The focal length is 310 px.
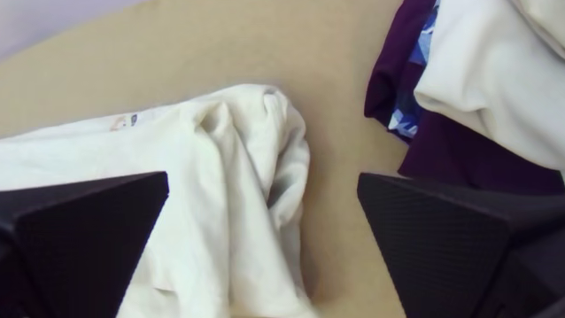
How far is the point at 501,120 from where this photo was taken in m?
0.142

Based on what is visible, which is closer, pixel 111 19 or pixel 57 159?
pixel 57 159

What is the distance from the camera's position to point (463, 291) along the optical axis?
5.5cm

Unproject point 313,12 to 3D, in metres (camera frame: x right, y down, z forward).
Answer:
(0.035, -0.156, 0.299)

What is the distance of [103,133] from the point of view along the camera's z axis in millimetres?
269

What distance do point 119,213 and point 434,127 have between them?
0.182 m

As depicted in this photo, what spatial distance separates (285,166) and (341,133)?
77mm

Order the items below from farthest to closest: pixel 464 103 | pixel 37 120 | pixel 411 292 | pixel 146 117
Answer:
pixel 37 120, pixel 146 117, pixel 464 103, pixel 411 292

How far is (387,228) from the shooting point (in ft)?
0.300

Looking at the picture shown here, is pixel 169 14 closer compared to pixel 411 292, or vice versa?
pixel 411 292

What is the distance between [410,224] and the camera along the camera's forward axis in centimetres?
7.8

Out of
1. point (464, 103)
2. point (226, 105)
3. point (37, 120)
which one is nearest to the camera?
point (464, 103)

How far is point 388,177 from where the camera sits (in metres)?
0.093

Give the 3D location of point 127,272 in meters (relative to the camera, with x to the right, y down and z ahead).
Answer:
(-0.044, 0.035, 0.077)

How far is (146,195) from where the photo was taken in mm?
88

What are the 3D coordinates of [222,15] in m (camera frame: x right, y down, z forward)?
(-0.068, -0.162, 0.314)

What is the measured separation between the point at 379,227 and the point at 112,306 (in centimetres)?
8.5

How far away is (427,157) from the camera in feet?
0.617

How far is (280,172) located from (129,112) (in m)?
0.199

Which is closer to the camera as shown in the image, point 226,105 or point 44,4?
point 226,105

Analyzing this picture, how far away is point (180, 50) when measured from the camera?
0.312m

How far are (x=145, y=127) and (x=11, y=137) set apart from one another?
311mm

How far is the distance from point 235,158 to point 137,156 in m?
0.100
